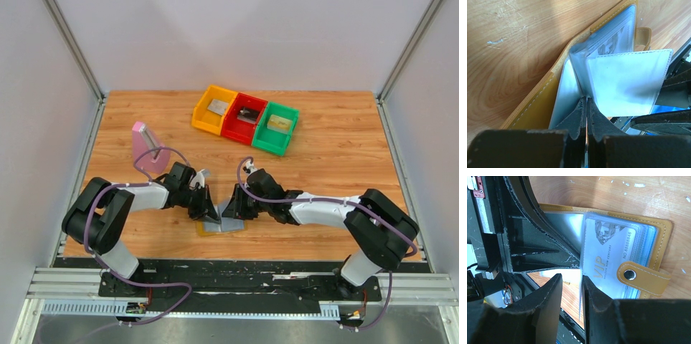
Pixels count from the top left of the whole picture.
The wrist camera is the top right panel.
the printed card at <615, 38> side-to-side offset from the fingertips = right 2 cm
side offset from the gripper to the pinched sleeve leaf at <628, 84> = right 3 cm
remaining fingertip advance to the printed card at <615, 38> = 2 cm
